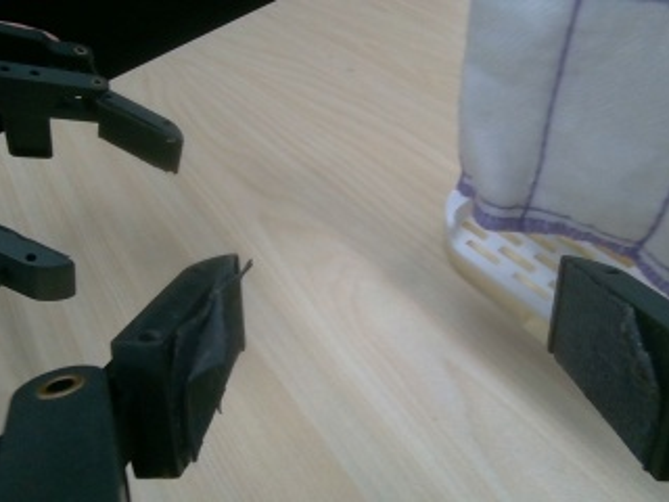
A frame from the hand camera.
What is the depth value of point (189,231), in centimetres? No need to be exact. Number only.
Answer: 31
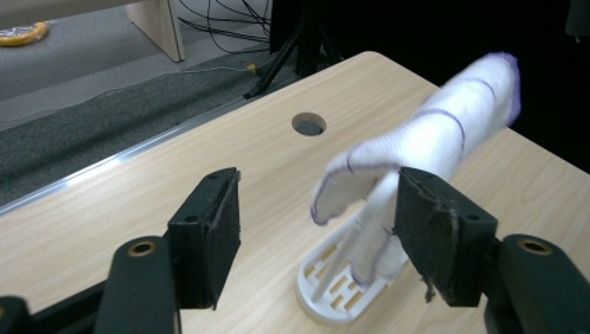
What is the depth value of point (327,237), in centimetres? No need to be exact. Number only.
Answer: 29
